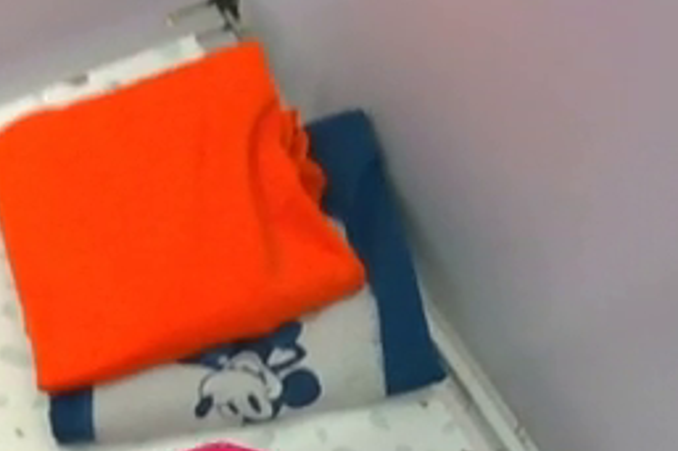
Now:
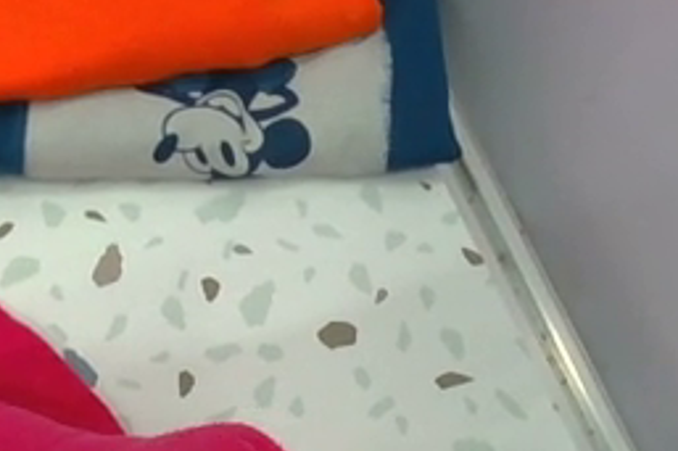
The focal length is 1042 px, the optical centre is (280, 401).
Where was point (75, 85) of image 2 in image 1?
[128, 363]
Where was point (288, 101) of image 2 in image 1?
[298, 354]
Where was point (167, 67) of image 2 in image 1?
[197, 343]
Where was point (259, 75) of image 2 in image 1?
[272, 337]
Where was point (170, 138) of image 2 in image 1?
[206, 397]
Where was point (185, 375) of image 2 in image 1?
out of view
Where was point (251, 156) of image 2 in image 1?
[274, 402]
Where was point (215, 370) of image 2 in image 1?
out of view
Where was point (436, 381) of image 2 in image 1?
out of view
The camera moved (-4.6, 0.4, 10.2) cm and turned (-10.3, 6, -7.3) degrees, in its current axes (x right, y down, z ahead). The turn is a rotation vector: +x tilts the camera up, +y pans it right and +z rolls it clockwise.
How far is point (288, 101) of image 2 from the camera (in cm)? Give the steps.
Same point in image 1: (298, 354)
Lens distortion: small
Corrected for the turn = (298, 354) rotated by (10.3, -6, 7.3) degrees = (206, 158)
Shift in x = 206 - 288 = -82 px
Pixels from centre = 206 - 280 = -74 px
Depth = (focal length · move right - pixels from centre · move ahead) / shift = (1042 · (-4.6) - (-74) · 10.2) / (-82) = (-4793.2 - (-754.8)) / (-82) = -4038.4 / (-82) = 49.2 cm
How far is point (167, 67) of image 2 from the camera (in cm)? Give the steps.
Same point in image 1: (197, 343)
Lens distortion: small
Corrected for the turn = (197, 343) rotated by (10.3, -6, 7.3) degrees = (103, 131)
Shift in x = 103 - 167 = -64 px
Pixels from centre = 103 - 280 = -177 px
Depth = (focal length · move right - pixels from centre · move ahead) / shift = (1042 · (-4.6) - (-177) · 10.2) / (-64) = (-4793.2 - (-1805.4)) / (-64) = -2987.8 / (-64) = 46.7 cm
